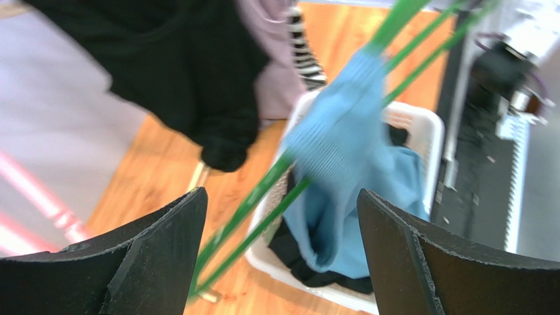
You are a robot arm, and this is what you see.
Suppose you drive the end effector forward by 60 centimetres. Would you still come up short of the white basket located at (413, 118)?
No.
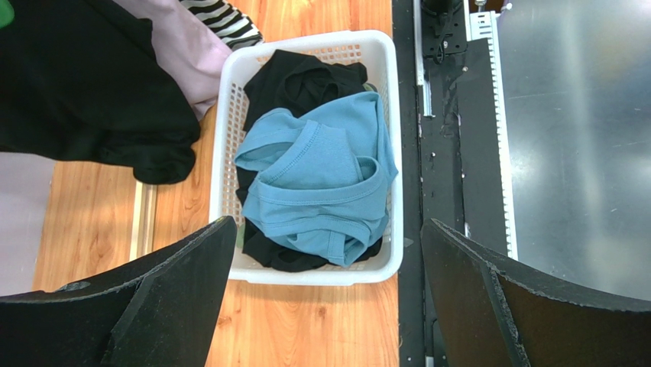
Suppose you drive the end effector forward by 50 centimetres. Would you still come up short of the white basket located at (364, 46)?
No.
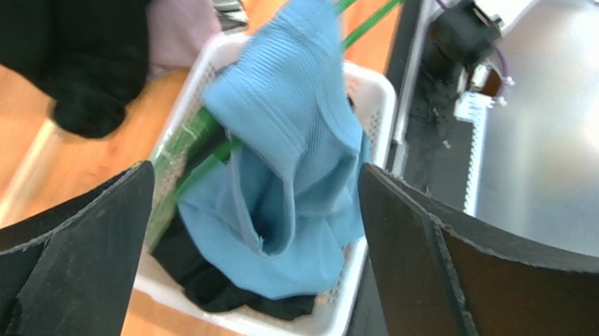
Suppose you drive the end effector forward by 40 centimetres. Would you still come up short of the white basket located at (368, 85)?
No.
